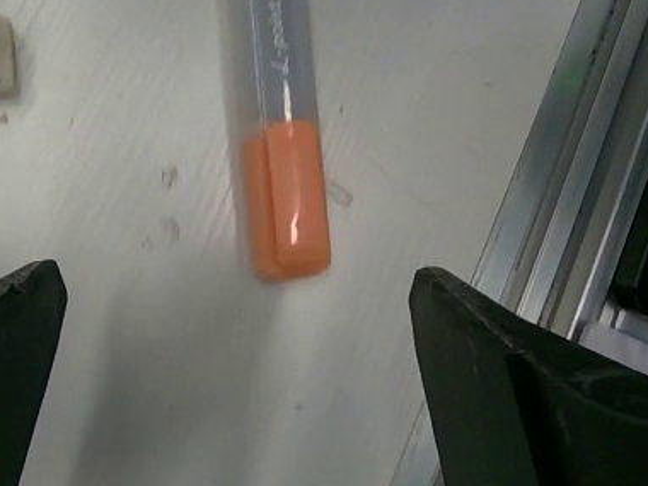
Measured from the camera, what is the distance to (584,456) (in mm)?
74

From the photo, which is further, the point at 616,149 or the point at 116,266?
the point at 616,149

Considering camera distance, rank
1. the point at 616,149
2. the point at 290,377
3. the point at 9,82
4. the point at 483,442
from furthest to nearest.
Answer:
the point at 616,149 > the point at 290,377 > the point at 9,82 > the point at 483,442

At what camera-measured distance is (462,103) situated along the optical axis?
226mm

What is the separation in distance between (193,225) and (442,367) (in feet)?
0.309

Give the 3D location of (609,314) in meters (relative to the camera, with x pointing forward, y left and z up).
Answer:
(0.251, -0.102, -0.025)

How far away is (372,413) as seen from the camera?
22.1cm

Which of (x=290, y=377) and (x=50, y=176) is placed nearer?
(x=50, y=176)

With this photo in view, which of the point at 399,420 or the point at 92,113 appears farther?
the point at 399,420

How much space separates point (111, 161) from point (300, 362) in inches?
3.31

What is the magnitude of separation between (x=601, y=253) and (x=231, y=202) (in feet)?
0.439

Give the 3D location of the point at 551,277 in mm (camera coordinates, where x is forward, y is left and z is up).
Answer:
(246, -80, -12)

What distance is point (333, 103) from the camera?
0.209m

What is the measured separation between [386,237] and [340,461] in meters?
0.072

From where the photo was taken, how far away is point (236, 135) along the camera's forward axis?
197 mm

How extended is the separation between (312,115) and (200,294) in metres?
0.062

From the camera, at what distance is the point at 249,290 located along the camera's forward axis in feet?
0.665

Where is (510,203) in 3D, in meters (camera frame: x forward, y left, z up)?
(0.236, -0.063, 0.014)

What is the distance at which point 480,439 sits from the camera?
0.108 m

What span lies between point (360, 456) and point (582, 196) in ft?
0.392

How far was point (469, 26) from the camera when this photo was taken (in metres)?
0.225

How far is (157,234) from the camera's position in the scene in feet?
0.628

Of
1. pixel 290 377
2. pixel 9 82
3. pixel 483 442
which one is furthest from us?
pixel 290 377
